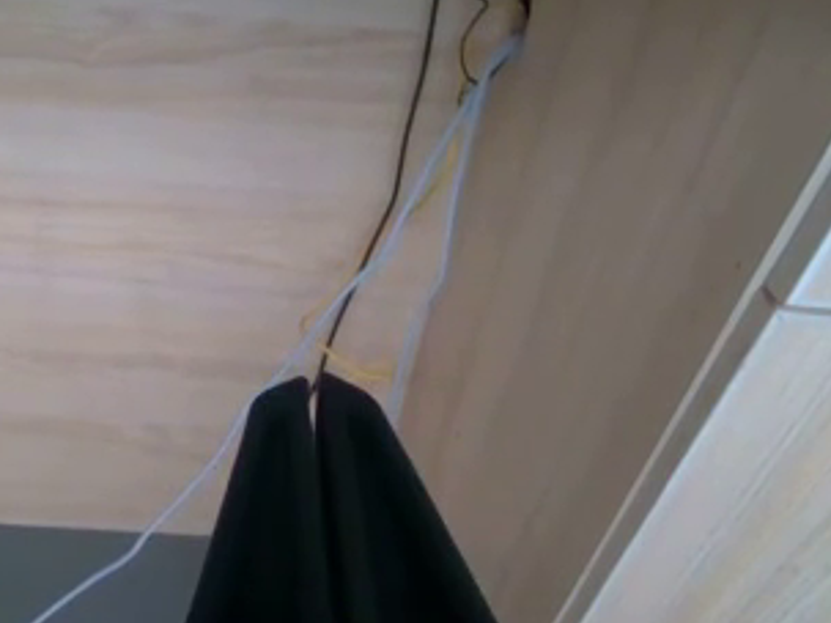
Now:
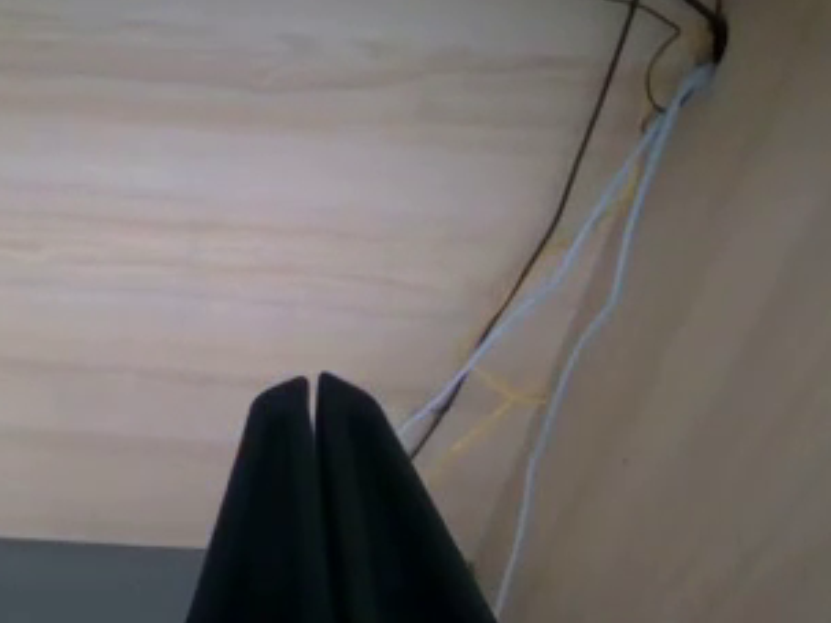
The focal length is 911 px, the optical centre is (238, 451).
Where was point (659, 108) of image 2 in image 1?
[472, 80]
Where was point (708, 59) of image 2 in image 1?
[517, 29]
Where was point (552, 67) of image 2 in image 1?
[372, 39]
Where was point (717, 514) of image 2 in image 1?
[510, 484]
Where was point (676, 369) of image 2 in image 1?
[488, 340]
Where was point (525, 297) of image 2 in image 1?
[375, 275]
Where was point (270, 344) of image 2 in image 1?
[134, 322]
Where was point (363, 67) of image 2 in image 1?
[184, 40]
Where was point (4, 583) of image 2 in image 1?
out of view
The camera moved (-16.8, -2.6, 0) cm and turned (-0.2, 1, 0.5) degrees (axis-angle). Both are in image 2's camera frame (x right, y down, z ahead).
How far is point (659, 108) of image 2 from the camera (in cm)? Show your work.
Same point in image 1: (472, 80)
Lens distortion: small
Without the rotation = (472, 80) rotated by (0.2, -1, -0.5) degrees = (452, 76)
Shift in x = 452 − 659 = -207 px
Pixels from centre = 452 − 238 = 214 px
Depth = (focal length × move right − pixels from centre × move ahead) ÷ shift = (911 × (-16.8) − 214 × 0) ÷ (-207) = (-15304.8 − 0) ÷ (-207) = -15304.8 ÷ (-207) = 73.9 cm
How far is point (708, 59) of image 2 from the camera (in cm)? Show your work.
Same point in image 1: (517, 29)
Lens distortion: too large to triangulate
Estimated depth ≈ 71.0 cm
